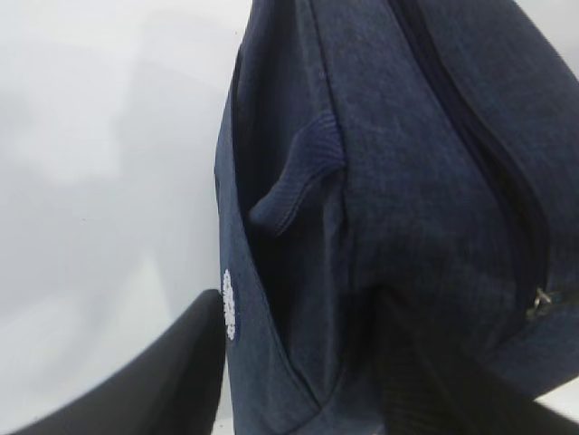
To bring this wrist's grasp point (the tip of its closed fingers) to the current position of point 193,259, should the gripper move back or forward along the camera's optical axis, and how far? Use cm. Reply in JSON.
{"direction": "forward", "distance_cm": 19.9}

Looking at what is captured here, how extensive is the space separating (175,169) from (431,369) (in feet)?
0.97

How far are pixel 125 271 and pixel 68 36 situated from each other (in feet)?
0.71

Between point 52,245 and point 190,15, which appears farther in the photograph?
point 190,15

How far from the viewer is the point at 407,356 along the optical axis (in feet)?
0.29

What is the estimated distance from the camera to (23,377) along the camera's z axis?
267mm

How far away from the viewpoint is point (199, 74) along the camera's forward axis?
392 mm

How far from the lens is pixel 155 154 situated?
349mm

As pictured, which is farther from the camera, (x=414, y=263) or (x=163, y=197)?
(x=163, y=197)

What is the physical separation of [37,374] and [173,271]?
0.10 m

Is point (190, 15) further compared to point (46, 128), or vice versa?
point (190, 15)

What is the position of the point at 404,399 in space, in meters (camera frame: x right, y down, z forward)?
(0.023, 0.040, 0.090)

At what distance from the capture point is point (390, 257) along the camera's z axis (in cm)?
10.9

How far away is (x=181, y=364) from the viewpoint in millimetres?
81

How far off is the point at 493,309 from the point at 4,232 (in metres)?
0.31

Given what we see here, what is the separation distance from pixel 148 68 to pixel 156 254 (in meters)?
0.17

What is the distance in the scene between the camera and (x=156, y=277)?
12.14 inches

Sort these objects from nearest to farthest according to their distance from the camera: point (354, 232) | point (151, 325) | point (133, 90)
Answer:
point (354, 232) → point (151, 325) → point (133, 90)

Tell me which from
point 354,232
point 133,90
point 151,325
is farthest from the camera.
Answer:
point 133,90

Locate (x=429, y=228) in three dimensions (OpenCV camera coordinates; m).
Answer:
(0.035, 0.007, 0.111)

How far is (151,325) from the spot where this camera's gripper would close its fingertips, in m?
0.20

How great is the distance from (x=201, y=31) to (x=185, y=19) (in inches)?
0.74

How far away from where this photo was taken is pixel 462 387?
74 millimetres

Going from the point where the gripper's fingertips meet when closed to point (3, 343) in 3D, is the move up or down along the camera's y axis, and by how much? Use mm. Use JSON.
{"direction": "down", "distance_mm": 54}

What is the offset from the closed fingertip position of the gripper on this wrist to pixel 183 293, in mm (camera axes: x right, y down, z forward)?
(-76, 31, 187)

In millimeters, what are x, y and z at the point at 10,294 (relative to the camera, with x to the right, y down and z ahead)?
(-177, 58, 286)

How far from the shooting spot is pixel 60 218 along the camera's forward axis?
0.31 metres
